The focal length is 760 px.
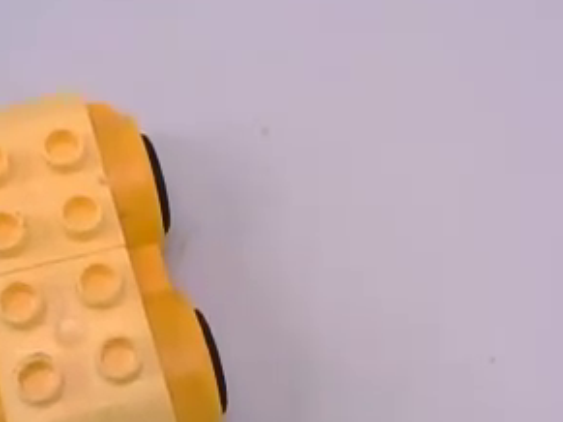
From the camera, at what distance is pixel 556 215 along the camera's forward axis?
0.231m

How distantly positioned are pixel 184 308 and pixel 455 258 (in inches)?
3.48

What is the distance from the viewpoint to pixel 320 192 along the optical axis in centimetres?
21.9

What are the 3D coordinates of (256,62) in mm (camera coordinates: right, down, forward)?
(-8, -44, 233)

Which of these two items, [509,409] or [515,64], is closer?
[509,409]

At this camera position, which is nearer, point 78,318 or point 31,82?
point 78,318

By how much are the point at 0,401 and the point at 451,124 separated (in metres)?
0.155

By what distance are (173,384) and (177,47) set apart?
112 mm

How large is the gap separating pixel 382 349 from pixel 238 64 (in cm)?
9.5

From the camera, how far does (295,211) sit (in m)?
0.215

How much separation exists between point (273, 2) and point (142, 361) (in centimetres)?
13.8

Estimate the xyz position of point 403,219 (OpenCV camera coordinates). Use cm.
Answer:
(3.5, 0.3, 22.0)

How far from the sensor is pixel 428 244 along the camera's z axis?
218 millimetres

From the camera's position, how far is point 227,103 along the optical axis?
0.225 metres

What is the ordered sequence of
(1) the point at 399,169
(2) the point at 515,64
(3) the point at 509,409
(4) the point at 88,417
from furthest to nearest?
(2) the point at 515,64
(1) the point at 399,169
(3) the point at 509,409
(4) the point at 88,417

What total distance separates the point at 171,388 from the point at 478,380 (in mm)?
90

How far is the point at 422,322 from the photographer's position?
8.19 inches

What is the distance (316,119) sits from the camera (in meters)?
0.229

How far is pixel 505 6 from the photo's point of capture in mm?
262

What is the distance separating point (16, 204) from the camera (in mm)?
156

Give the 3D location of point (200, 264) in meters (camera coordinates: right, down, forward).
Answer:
(-0.022, 0.014, 0.203)

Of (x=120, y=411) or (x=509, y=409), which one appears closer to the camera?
(x=120, y=411)

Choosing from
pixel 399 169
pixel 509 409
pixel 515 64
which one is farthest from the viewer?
pixel 515 64
